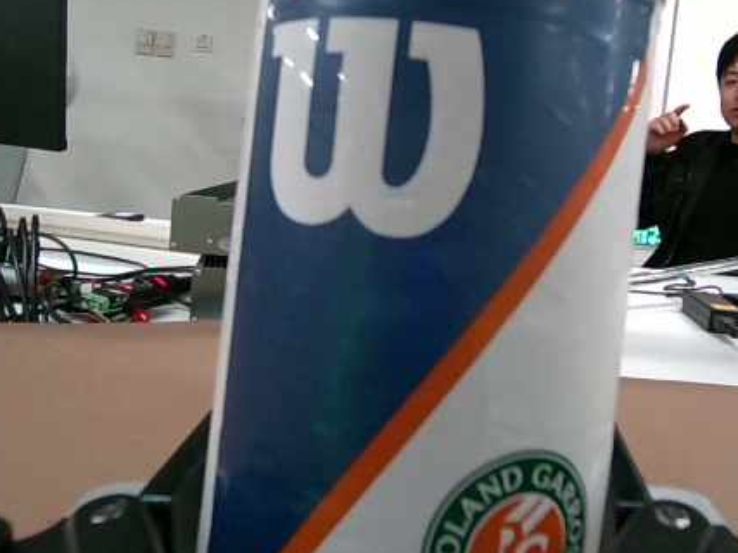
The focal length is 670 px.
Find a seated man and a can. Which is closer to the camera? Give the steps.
Seated man: pixel (721, 199), depth ≈ 153.1 cm
Can: pixel (438, 190), depth ≈ 9.5 cm
Comparison: 9.5 < 153.1
Closer: can
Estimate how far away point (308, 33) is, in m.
0.099
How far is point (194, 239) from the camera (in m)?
0.623
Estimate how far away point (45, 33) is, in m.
0.764
